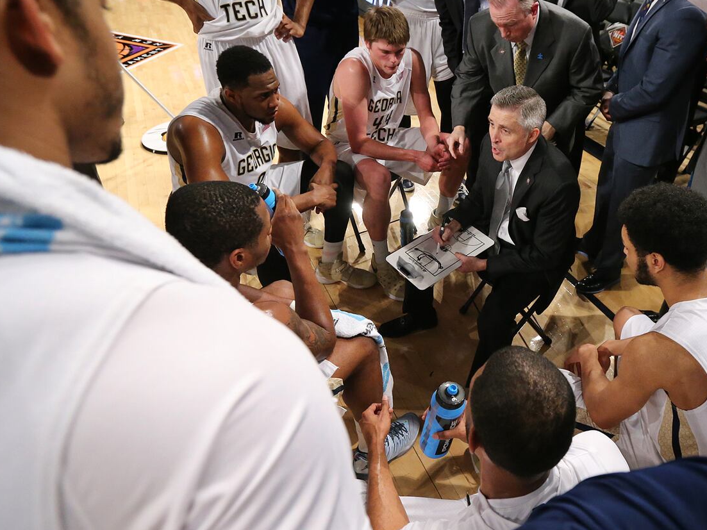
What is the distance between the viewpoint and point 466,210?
305 cm

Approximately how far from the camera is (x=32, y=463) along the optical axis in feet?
1.45

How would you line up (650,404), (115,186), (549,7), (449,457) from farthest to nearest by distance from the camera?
(115,186) > (549,7) > (449,457) > (650,404)

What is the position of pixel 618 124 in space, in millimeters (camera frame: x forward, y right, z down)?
(3316, 1653, -873)

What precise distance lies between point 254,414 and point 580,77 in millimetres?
3560

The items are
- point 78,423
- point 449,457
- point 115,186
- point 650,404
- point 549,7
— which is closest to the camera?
point 78,423

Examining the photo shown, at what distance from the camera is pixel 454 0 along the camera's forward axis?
4053mm

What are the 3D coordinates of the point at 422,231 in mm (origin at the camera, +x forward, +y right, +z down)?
(3987, 515, -250)

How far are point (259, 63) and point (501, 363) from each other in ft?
6.49

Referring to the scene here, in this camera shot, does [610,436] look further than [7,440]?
Yes

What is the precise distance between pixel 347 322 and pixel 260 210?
0.69 m

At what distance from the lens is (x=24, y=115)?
52 cm

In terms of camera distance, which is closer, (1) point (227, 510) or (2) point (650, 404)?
(1) point (227, 510)

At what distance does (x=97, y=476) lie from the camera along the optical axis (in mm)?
446

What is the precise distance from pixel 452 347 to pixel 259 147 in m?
1.61

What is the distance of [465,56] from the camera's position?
3.85m

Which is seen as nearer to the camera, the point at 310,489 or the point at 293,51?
the point at 310,489

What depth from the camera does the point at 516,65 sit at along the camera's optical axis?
351 cm

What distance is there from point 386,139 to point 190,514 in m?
3.52

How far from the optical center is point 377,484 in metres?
1.73

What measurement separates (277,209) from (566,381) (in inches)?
50.3

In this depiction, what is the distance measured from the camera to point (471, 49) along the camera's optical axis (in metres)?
3.77

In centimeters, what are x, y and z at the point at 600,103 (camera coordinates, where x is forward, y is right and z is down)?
(354, 164, -107)
